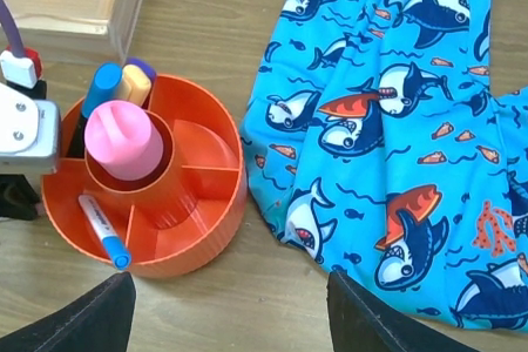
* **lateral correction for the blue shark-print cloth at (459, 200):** right
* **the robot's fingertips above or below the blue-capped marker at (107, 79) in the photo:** below
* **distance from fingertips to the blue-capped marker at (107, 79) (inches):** 7.8
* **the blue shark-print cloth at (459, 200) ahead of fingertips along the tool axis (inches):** 6.4
